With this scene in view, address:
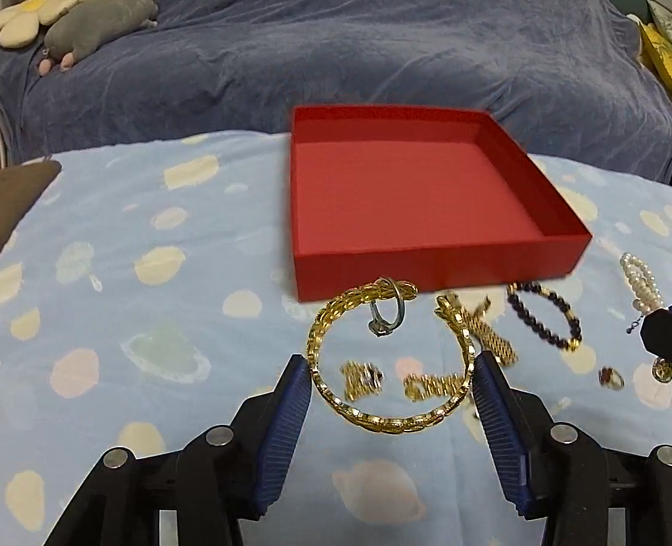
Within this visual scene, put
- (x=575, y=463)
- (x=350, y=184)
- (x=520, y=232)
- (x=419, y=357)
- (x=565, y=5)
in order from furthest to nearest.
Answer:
(x=565, y=5), (x=350, y=184), (x=520, y=232), (x=419, y=357), (x=575, y=463)

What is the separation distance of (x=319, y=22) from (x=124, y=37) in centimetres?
62.7

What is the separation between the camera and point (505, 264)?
0.265 metres

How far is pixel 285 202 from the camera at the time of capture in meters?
0.349

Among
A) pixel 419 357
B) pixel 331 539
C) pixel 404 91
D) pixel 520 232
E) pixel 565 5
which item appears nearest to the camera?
pixel 331 539

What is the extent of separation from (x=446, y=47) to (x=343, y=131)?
62.5 centimetres

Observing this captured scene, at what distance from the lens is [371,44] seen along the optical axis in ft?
2.542

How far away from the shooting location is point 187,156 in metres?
0.399

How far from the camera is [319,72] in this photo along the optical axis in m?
0.759

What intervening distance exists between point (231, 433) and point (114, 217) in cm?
33.2

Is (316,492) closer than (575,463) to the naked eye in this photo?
No

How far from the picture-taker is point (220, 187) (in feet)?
1.195

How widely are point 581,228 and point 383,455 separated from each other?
242mm

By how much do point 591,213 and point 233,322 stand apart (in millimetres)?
407

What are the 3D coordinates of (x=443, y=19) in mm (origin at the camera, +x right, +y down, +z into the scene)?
(306, -804, 948)

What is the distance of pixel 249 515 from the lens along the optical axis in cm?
6.7

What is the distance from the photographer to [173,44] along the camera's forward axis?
30.67 inches

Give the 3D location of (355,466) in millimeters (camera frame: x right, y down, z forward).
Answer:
(8, 109, 192)

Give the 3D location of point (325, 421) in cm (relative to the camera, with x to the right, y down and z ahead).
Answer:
(-0.8, 8.8, 21.1)

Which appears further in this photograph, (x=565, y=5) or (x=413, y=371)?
(x=565, y=5)

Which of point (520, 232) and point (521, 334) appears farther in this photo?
point (520, 232)

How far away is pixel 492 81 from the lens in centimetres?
76.2

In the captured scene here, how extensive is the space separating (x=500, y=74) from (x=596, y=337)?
0.777m
